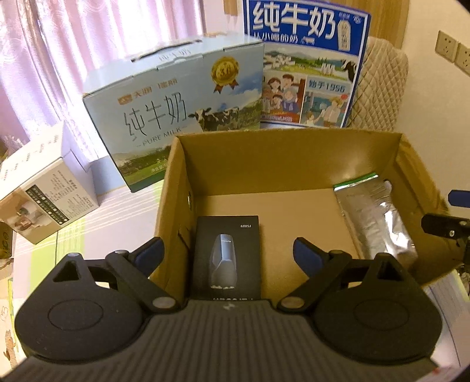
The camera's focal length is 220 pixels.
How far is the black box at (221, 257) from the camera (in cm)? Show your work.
Actual size ≈ 7.8 cm
Opposite edges: (194, 258), (260, 257)
Apparent size = √((260 - 194)² + (258 - 257)²) = 66 px
Distance from the camera = focal length × actual size / apparent size = 220 × 7.8 / 66 = 26.0 cm
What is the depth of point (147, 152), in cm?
32.6
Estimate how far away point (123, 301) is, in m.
0.056
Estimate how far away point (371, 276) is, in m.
0.065
